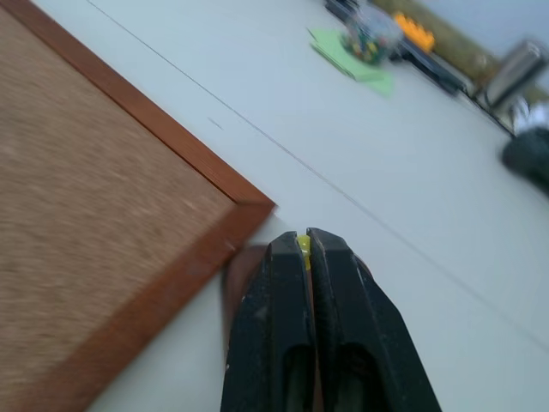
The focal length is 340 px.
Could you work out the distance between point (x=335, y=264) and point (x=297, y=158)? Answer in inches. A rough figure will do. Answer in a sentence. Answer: In the real scene, point (x=335, y=264) and point (x=297, y=158) are separated by 7 inches, point to point.
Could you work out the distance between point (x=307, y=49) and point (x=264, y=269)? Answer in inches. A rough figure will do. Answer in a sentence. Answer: In the real scene, point (x=307, y=49) and point (x=264, y=269) are separated by 15 inches, point to point.
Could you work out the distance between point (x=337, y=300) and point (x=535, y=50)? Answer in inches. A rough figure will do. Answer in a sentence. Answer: In the real scene, point (x=337, y=300) and point (x=535, y=50) are separated by 22 inches, point to point.
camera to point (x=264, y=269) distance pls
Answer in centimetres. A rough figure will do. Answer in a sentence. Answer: In this image, the depth of point (x=264, y=269) is roughly 8 centimetres.
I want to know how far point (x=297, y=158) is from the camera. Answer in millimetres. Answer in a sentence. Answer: The estimated depth of point (x=297, y=158) from the camera is 257 millimetres.
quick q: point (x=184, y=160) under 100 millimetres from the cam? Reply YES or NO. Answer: NO.
